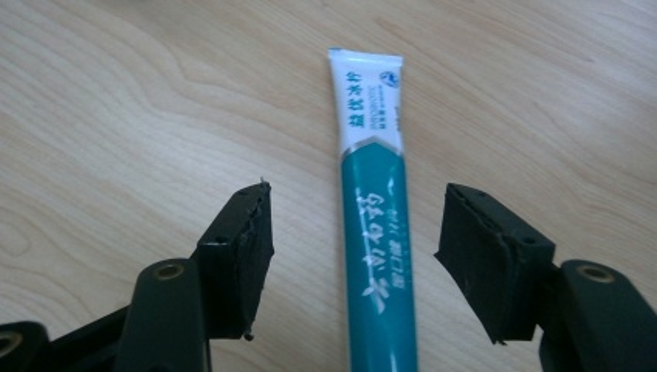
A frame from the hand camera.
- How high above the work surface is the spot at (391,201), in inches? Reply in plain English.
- Measured up from the work surface, the spot at (391,201) is at 0.9 inches.
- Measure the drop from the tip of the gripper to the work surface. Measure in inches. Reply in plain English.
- The tool tip's height over the work surface is 2.6 inches.
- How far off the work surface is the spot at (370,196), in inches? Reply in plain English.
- Relative to the work surface, the height of the spot at (370,196) is 0.9 inches.
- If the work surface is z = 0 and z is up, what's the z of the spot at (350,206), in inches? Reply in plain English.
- Measured up from the work surface, the spot at (350,206) is at 0.8 inches.
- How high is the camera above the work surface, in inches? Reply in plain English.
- The camera is 6.9 inches above the work surface.
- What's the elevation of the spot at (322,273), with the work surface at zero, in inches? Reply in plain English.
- Relative to the work surface, the height of the spot at (322,273) is 0.0 inches.
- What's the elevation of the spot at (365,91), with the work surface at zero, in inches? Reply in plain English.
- Measured up from the work surface, the spot at (365,91) is at 0.6 inches.
